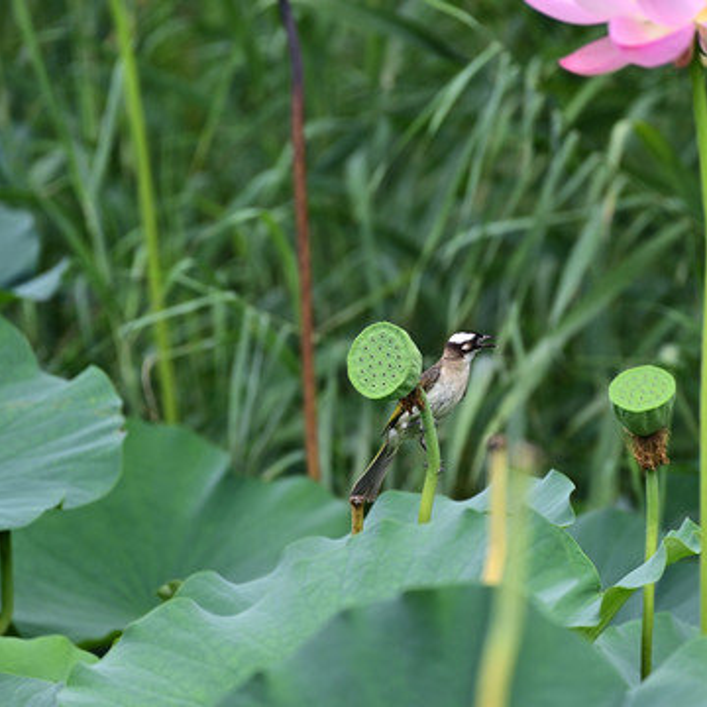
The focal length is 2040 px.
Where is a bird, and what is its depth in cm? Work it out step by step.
Pixel: (409, 411)
Opposite edges: (352, 501), (478, 334)
Apparent size = √((478 − 352)² + (501 − 334)²) = 209 px
Physical size ≈ 20.5 cm
Distance = focal length × physical size / apparent size = 2040 × 20.5 / 209 = 200.1 cm
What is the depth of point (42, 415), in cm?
280.7
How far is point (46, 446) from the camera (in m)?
2.759
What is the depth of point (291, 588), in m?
1.964
